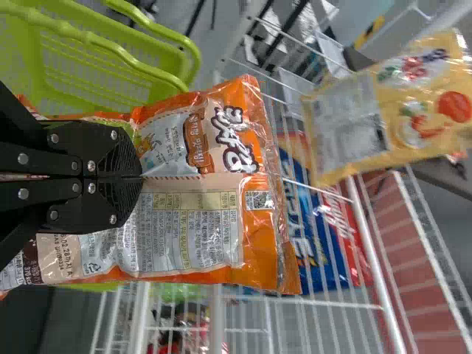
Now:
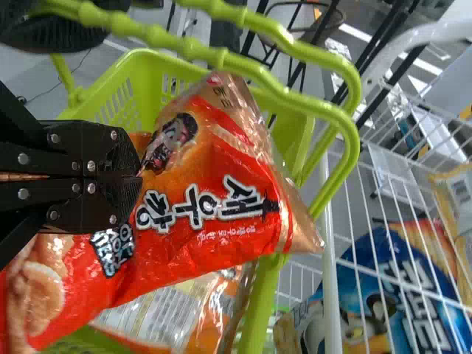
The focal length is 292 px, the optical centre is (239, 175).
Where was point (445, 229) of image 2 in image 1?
[306, 137]
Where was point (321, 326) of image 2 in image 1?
hidden
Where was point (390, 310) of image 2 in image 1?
hidden
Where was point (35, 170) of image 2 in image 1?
on the gripper
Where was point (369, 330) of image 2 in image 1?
hidden
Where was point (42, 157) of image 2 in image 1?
on the gripper
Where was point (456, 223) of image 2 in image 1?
[312, 132]
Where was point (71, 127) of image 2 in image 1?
on the gripper
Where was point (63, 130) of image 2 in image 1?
on the gripper
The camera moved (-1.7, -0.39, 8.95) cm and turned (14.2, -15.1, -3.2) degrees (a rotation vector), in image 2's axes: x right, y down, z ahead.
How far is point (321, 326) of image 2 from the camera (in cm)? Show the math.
In image 1: hidden, so can't triangulate
Depth by eye: about 38.9 cm
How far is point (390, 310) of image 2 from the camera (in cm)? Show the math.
In image 1: hidden, so can't triangulate
Depth by eye: about 34.0 cm
